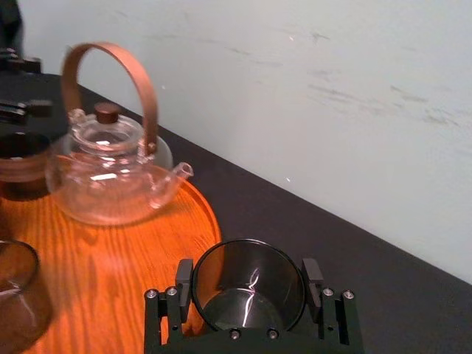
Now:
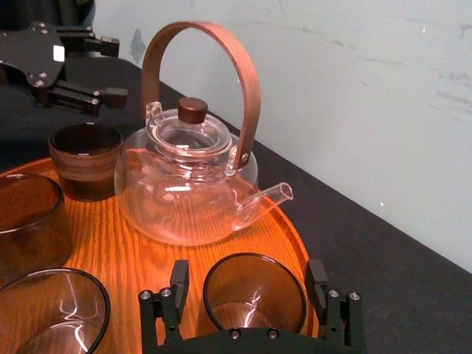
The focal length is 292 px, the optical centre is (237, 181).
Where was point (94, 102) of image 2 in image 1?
[21, 113]
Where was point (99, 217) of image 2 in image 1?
[37, 211]
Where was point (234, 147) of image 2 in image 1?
[142, 138]
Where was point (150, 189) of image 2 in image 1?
[79, 181]
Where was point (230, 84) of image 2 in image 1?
[157, 90]
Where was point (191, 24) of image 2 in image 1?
[93, 45]
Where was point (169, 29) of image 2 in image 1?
[76, 49]
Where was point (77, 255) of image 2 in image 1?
hidden
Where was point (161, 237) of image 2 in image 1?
[93, 221]
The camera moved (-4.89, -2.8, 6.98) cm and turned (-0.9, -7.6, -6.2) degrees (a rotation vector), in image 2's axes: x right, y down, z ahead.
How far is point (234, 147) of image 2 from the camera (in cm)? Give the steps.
Match in image 1: (142, 138)
Lens distortion: small
Without the rotation = (142, 138) rotated by (0.9, 7.6, 6.2) degrees = (188, 127)
Disparity in x = 188 - 234 = -46 px
Pixels from centre = 188 - 237 = -49 px
Depth = (focal length * move right - pixels from centre * move ahead) / disparity = (292 * (-4.89) - (-49) * 6.98) / (-46) = (-1427.88 - (-342.02)) / (-46) = -1085.86 / (-46) = 23.6 cm
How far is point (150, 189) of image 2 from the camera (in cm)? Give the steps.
Match in image 1: (79, 181)
Lens distortion: small
Without the rotation = (79, 181) rotated by (0.9, 7.6, 6.2) degrees = (127, 162)
Disparity in y = 162 - 189 = -27 px
Pixels from centre = 162 - 181 = -19 px
Depth = (focal length * move down - pixels from centre * move ahead) / disparity = (292 * (-2.8) - (-19) * 6.98) / (-27) = (-817.6 - (-132.62)) / (-27) = -684.98 / (-27) = 25.4 cm
